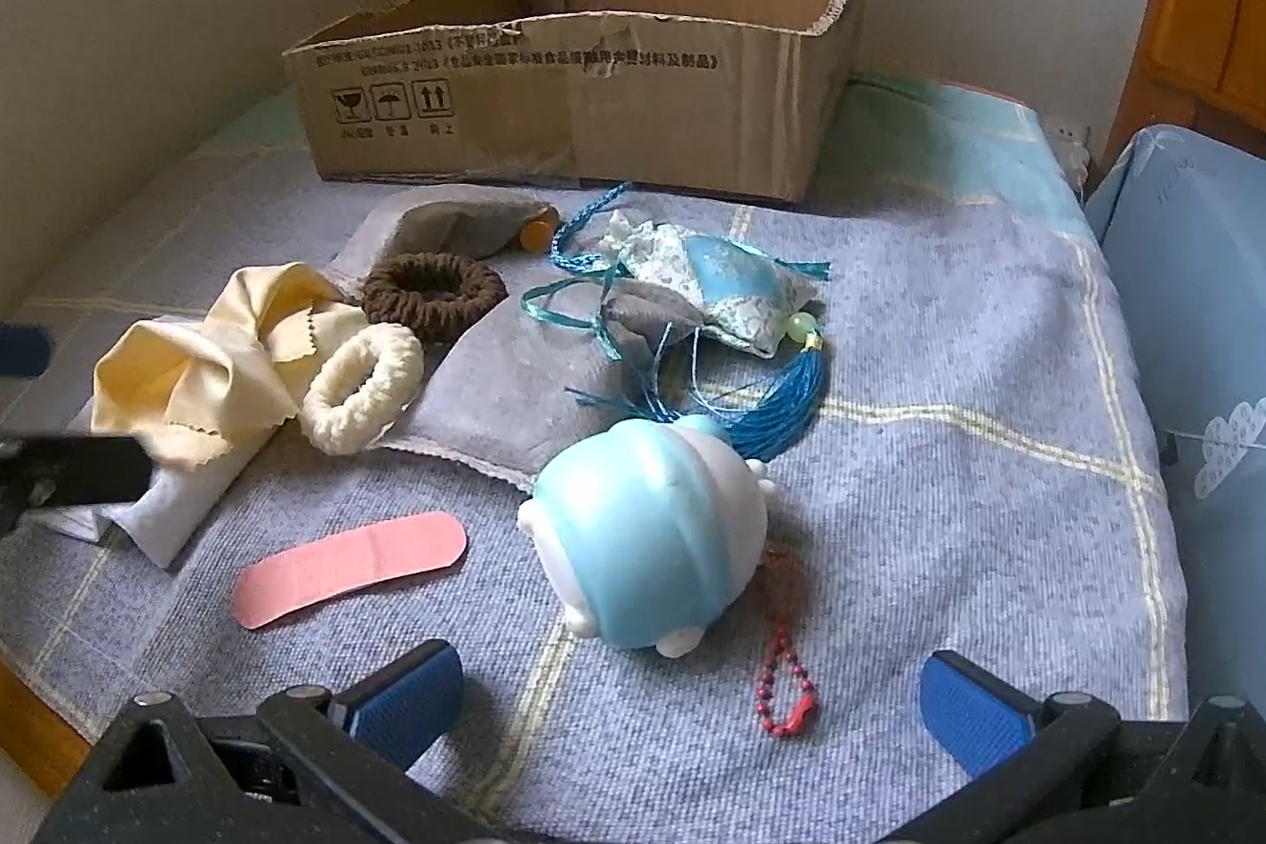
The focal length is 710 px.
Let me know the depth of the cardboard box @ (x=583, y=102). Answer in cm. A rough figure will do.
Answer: It's about 26 cm away.
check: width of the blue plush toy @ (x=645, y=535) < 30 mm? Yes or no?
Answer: No
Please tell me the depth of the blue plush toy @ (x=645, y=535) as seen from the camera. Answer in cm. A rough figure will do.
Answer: Roughly 13 cm.
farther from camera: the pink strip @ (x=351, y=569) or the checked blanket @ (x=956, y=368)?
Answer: Probably the checked blanket.
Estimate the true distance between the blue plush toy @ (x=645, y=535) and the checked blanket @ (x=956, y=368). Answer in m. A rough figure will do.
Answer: approx 0.13 m
